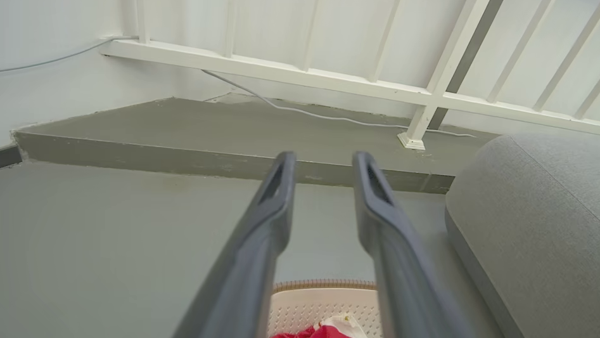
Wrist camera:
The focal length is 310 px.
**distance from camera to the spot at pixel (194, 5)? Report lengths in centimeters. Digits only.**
76.7

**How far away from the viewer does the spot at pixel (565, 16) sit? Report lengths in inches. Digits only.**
31.5

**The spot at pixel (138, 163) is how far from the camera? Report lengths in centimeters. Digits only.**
71.1

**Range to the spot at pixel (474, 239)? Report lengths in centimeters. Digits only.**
59.2

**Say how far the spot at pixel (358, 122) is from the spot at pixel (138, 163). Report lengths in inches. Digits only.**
24.6

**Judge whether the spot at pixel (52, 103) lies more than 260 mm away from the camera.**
yes

